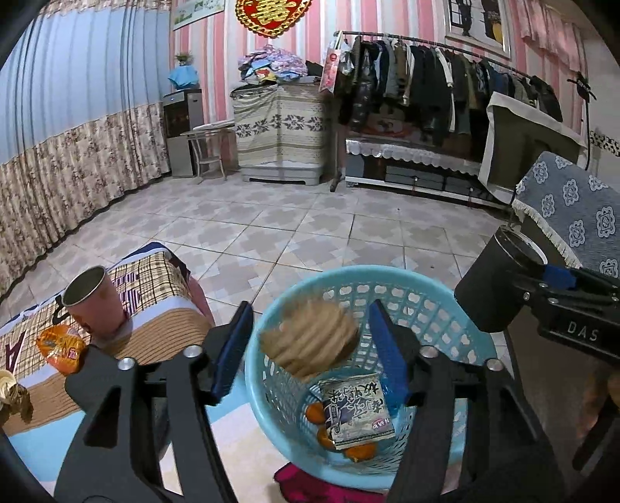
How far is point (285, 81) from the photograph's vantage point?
1509 mm

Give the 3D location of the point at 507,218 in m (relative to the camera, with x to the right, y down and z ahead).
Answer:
(1.773, -0.246, 1.594)

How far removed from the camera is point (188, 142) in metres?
2.21

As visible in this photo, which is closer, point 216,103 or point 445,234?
point 445,234

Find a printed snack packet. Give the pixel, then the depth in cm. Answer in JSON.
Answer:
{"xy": [357, 412], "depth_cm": 29.0}

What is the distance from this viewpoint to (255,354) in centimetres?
19.1

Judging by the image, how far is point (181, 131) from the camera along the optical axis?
217.0cm

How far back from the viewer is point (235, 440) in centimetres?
13.8

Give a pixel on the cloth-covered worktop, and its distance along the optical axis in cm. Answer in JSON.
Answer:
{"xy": [163, 329], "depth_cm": 22.6}

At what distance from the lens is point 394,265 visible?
3.607 feet

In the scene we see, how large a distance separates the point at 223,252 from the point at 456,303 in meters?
1.14

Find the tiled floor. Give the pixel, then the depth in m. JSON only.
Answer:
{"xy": [310, 231], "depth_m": 1.359}

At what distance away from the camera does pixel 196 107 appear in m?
2.12

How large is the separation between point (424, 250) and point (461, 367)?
4.172ft

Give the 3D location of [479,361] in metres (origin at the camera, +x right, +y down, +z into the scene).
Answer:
(0.181, 0.123, 0.185)

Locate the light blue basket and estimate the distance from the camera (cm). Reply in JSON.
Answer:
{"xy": [438, 310], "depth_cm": 26.3}

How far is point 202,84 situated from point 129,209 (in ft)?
5.28

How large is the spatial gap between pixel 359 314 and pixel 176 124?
280.7 centimetres

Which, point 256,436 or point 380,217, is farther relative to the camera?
point 380,217

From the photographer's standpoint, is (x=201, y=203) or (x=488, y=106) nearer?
(x=488, y=106)

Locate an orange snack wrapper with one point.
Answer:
(62,348)

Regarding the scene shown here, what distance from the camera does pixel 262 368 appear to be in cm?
18.8

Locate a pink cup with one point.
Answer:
(95, 302)
